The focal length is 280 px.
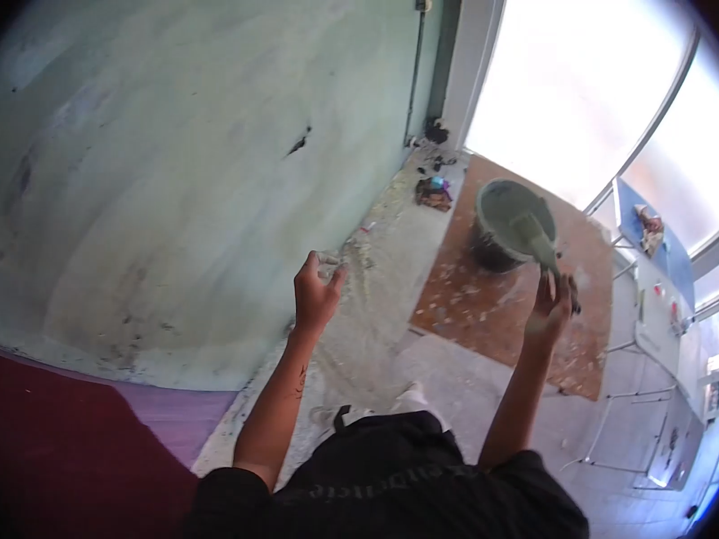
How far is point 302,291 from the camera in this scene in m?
0.42

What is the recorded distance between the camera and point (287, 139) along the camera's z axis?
75.8cm

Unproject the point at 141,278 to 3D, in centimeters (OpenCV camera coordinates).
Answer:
(-49.4, 2.0, 48.2)

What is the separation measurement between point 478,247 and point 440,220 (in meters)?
1.06

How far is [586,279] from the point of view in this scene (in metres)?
0.81

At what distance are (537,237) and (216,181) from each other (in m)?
0.72

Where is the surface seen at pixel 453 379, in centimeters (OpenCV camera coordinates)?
(55.6, 64.5, 145.8)

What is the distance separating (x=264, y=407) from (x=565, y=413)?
196.1 cm

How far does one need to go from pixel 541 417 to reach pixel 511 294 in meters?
1.23

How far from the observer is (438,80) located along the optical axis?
154.5 centimetres

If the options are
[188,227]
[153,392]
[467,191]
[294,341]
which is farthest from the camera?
[467,191]

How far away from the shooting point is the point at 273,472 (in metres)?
0.32

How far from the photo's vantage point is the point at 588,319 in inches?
29.40

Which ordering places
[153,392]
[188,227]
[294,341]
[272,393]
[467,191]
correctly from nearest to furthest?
[272,393] → [294,341] → [188,227] → [153,392] → [467,191]

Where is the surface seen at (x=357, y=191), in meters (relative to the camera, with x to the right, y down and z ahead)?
(-0.010, -0.406, 1.393)

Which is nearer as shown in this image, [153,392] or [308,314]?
[308,314]

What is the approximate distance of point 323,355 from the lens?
145.7 cm

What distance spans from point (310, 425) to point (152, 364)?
39.10 inches

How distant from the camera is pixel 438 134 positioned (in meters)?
1.94

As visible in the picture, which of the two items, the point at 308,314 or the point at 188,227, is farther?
the point at 188,227

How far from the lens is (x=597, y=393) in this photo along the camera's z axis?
687 mm

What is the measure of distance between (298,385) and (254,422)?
0.302 ft
